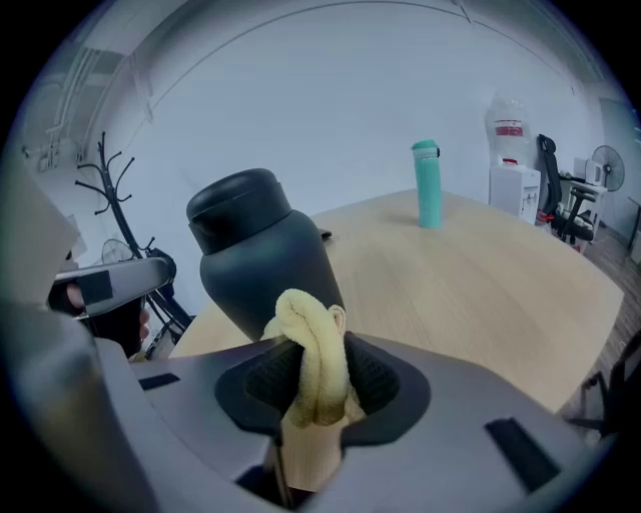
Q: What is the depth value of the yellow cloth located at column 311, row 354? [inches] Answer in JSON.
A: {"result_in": 3.4}
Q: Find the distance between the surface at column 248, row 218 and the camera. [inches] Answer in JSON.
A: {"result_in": 4.0}
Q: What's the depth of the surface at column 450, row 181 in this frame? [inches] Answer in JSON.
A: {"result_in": 29.4}
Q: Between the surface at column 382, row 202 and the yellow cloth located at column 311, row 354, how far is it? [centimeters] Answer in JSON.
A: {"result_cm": 76.9}
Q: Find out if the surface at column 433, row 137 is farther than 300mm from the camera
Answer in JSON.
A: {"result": true}
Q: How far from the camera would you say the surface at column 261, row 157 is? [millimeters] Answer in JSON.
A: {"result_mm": 772}
